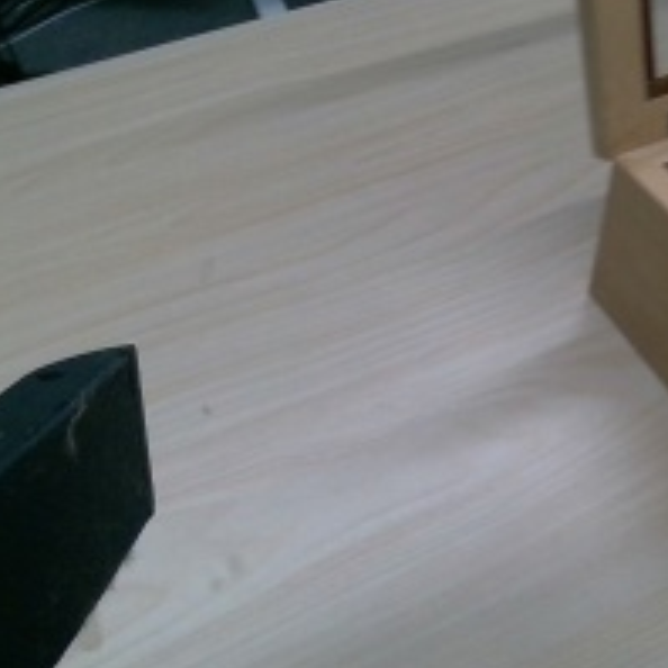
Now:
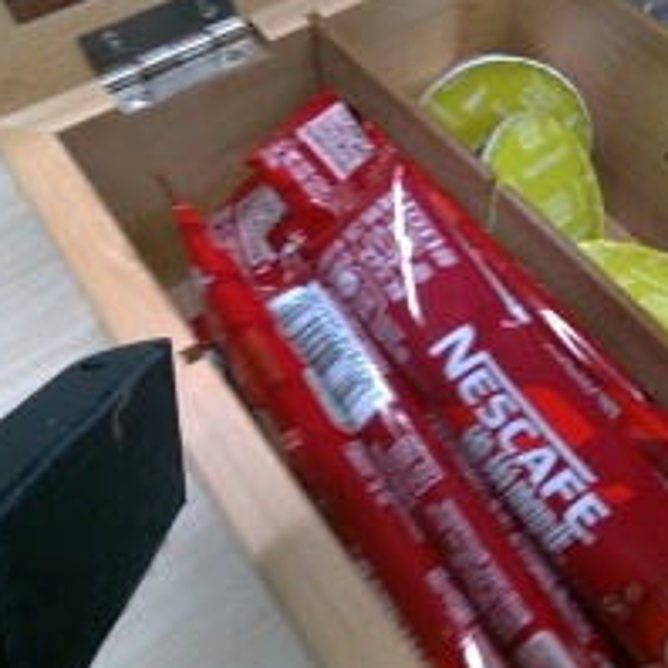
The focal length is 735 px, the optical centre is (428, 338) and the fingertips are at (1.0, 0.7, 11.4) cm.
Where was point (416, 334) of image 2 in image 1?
out of view
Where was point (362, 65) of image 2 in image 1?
out of view
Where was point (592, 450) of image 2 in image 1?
out of view
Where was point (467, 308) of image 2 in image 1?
out of view
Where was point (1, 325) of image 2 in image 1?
[524, 291]
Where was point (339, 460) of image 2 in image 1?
out of view
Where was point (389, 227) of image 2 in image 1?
out of view
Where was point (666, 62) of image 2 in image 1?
out of view
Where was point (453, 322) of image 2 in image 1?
out of view
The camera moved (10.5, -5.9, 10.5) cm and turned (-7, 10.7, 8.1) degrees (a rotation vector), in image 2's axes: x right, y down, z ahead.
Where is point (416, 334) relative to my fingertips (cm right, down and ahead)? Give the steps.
In image 1: out of view, so can't triangulate
Depth by eye ≈ 12.6 cm
Right of the camera = (x − centre x) × depth / focal length = (416 − 428) × 12.6 / 735 = -0.2 cm
Down from the camera = (y − centre y) × depth / focal length = (334 − 338) × 12.6 / 735 = -0.1 cm
From the fingertips = (right, down, depth) − fingertips = (-0.2, -0.1, 12.6) − (1.0, 0.7, 11.4) = (-1.2, -0.8, 1.2) cm
Between the fingers? maybe
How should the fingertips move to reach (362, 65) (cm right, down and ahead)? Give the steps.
In image 1: out of view, so can't triangulate
Depth by eye ≈ 17.5 cm
Right of the camera = (x − centre x) × depth / focal length = (362 − 428) × 17.5 / 735 = -1.6 cm
Down from the camera = (y − centre y) × depth / focal length = (65 − 338) × 17.5 / 735 = -6.5 cm
From the fingertips = (right, down, depth) − fingertips = (-1.6, -6.5, 17.5) − (1.0, 0.7, 11.4) = (-2.6, -7.2, 6.1) cm
Between the fingers? no
